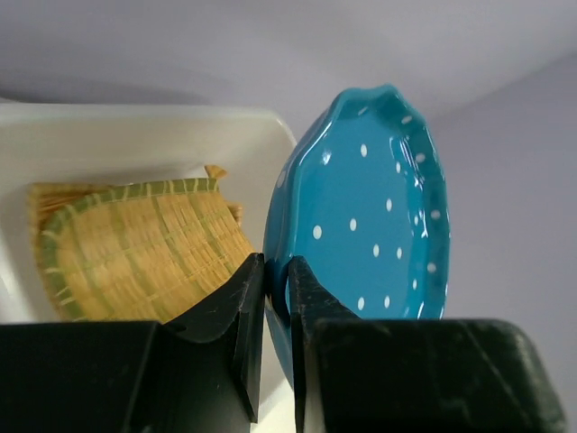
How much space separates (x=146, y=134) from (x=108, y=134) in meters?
0.037

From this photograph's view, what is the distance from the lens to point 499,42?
20.79 inches

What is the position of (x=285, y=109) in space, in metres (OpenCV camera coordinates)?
(-0.009, -0.182, 0.571)

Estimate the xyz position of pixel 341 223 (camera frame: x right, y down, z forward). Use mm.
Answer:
(28, 1, 194)

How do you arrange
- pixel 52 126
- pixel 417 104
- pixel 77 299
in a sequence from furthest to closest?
pixel 417 104, pixel 77 299, pixel 52 126

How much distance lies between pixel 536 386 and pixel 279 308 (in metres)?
0.106

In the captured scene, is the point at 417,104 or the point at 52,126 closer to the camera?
the point at 52,126

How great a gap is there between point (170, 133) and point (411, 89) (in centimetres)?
45.0

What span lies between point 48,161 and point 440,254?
30.7 cm

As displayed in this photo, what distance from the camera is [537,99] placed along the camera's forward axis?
27.10 inches

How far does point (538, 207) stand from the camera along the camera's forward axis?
0.693 meters

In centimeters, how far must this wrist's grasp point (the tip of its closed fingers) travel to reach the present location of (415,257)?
14.2

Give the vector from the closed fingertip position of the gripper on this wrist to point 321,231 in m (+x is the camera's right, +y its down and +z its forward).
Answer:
(0.021, -0.011, 0.031)

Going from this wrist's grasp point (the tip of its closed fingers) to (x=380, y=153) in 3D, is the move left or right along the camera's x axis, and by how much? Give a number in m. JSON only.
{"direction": "right", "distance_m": 0.062}

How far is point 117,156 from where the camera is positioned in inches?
12.75

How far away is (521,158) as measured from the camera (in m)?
0.709

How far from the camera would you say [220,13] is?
13.64 inches

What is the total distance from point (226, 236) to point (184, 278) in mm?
70

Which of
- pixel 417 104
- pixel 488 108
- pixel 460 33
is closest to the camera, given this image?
pixel 460 33

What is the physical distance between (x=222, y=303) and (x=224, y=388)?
3.1cm

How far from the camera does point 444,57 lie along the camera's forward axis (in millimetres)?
531

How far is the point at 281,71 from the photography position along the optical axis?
46.7 centimetres

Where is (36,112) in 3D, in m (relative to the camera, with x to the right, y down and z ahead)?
(-0.168, -0.072, 0.230)

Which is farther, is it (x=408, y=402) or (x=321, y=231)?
(x=321, y=231)

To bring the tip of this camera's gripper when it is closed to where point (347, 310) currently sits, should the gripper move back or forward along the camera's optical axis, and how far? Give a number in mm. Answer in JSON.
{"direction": "back", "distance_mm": 62}

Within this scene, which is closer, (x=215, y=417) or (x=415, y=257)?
(x=215, y=417)

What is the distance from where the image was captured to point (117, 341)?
1.32 inches
